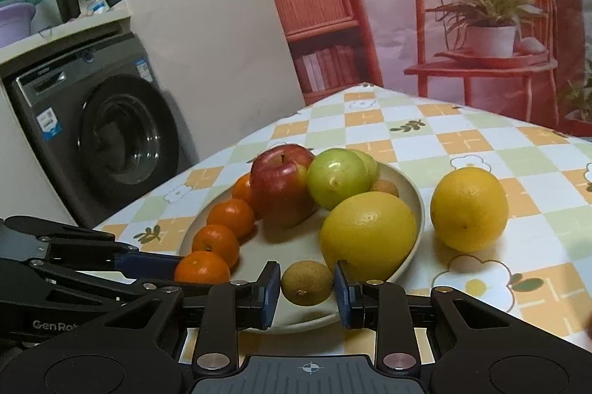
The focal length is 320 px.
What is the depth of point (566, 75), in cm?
62.1
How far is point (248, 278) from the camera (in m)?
0.232
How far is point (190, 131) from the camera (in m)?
1.292
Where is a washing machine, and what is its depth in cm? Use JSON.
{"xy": [96, 119], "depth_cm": 85.9}
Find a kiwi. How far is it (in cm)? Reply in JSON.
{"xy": [306, 282], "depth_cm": 13.0}
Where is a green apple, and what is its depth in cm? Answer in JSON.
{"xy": [337, 174], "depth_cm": 21.0}
